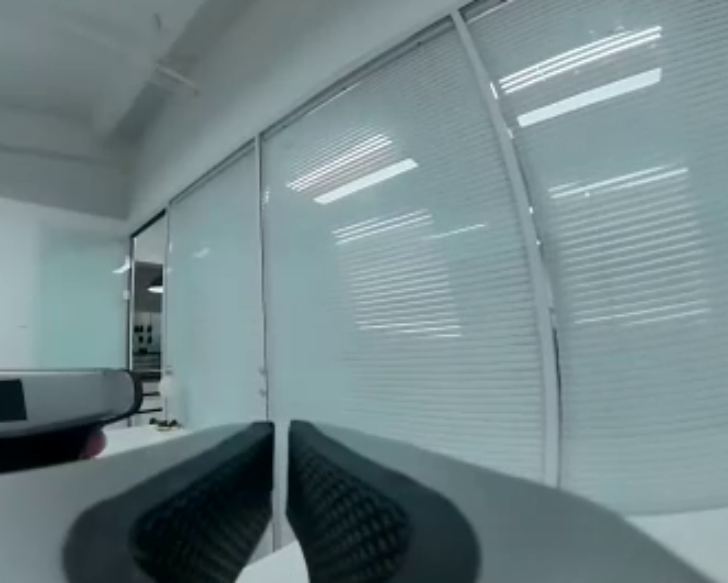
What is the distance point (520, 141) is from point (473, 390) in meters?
0.720

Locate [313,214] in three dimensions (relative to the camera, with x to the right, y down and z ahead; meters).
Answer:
(-0.203, -0.319, 1.342)

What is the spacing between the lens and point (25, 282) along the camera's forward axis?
1848 millimetres

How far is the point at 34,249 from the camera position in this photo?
1.919 metres

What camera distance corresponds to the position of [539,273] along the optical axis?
86.3 cm

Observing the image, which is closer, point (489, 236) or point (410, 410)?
point (489, 236)

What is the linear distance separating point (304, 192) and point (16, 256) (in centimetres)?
262.7

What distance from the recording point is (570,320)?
840mm

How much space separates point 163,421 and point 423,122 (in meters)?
2.080

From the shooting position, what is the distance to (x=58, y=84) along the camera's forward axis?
1.669m

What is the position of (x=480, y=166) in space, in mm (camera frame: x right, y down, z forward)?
(367, -371, 987)

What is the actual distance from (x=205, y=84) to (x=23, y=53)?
5.058 ft

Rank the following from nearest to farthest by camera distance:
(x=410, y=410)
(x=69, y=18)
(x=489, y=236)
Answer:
1. (x=489, y=236)
2. (x=410, y=410)
3. (x=69, y=18)

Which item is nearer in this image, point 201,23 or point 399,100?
point 399,100

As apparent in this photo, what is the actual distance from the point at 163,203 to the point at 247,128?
41.95 inches

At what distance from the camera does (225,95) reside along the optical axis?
1.766 metres

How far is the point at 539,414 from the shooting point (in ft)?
2.838

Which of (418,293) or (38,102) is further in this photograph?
(38,102)

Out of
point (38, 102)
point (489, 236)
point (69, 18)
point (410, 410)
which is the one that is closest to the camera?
point (489, 236)

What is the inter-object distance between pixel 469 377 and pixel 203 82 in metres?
2.492

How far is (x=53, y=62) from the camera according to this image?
146.4 cm

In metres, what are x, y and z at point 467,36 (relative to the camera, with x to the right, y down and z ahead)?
(0.397, -0.840, 0.961)

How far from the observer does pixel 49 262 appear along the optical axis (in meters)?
2.026
